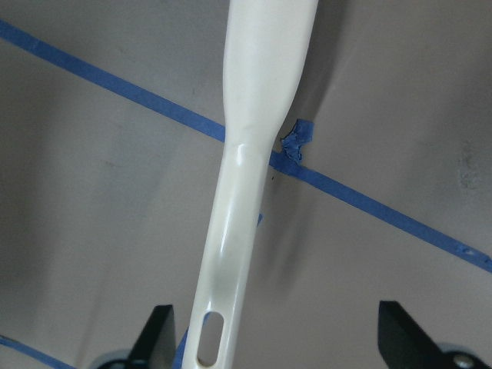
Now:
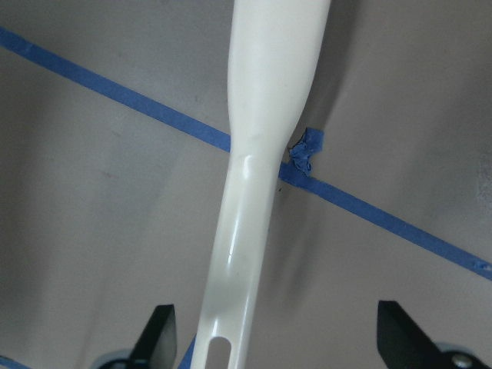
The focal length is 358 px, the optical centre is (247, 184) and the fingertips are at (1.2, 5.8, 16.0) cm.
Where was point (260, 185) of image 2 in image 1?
[252, 173]
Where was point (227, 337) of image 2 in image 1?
[221, 313]
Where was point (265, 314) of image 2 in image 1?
[258, 294]
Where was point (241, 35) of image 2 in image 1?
[233, 34]
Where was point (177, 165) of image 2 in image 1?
[176, 155]
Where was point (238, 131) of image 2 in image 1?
[232, 122]
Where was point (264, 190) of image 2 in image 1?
[256, 177]
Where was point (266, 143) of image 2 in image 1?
[258, 133]
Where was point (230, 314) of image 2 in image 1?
[221, 294]
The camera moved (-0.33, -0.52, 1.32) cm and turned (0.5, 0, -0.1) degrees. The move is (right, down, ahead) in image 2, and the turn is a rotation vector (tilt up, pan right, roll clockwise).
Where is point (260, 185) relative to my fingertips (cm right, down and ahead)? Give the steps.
Match in image 1: (252, 173)
Lens distortion: small
Without the rotation = (252, 173) rotated by (-0.5, 0, 0.1) degrees = (252, 176)
Parallax in y = 176 − 185 = -9 px, too small to triangulate
Depth ≈ 16.1 cm
Right of the camera = (x − centre x) × depth ÷ focal length = (260 − 247) × 16.1 ÷ 358 = 0.6 cm
Down from the camera = (y − centre y) × depth ÷ focal length = (185 − 184) × 16.1 ÷ 358 = 0.0 cm
Offset = (right, down, depth) − fingertips = (0.6, 0.0, 16.1) − (1.2, 5.8, 16.0) = (-0.6, -5.8, 0.1) cm
Between the fingers? no
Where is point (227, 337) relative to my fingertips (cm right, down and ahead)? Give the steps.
Match in image 1: (221, 313)
Lens distortion: small
Without the rotation = (221, 313) rotated by (-0.5, 0, 0.1) degrees = (221, 316)
Parallax in y = 316 − 337 = -21 px
Pixels from centre = 316 − 184 = 132 px
Depth = (focal length × move down − pixels from centre × move ahead) ÷ parallax = (358 × (-0.52) − 132 × 1.32) ÷ (-21) = (-186.16 − 174.24) ÷ (-21) = -360.4 ÷ (-21) = 17.2 cm
Right of the camera = (x − centre x) × depth ÷ focal length = (227 − 247) × 17.2 ÷ 358 = -1.0 cm
Down from the camera = (y − centre y) × depth ÷ focal length = (337 − 184) × 17.2 ÷ 358 = 7.4 cm
Offset = (right, down, depth) − fingertips = (-1.0, 7.4, 17.2) − (1.2, 5.8, 16.0) = (-2.2, 1.6, 1.2) cm
Between the fingers? maybe
